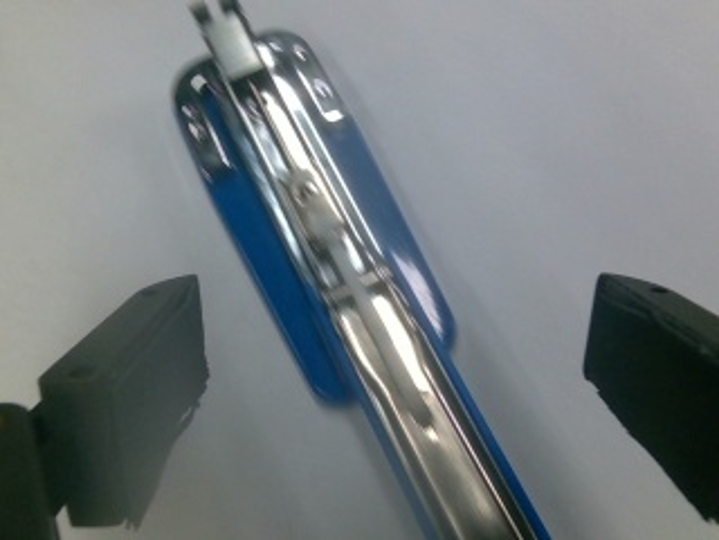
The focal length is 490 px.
Between pixel 529,160 and pixel 526,403, the one more in the foreground is pixel 526,403.
The camera sees pixel 237,64 at a depth of 15.0 centimeters.
Depth-wise, pixel 522,221 exceeds pixel 443,469 by 5.4 centimeters.
Pixel 165,340 has a depth from the camera of 7.9 centimeters.
